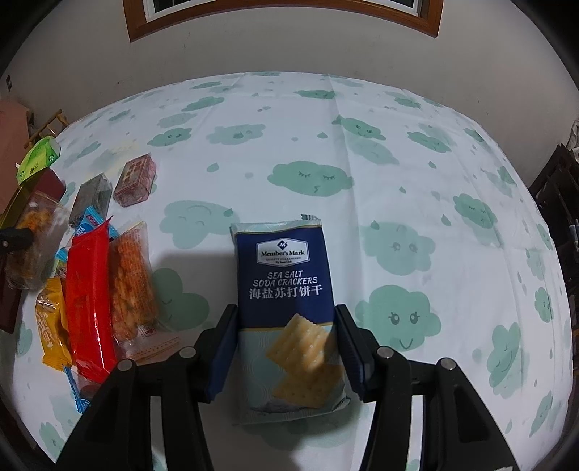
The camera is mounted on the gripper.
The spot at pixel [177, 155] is 0 cm above the work surface.
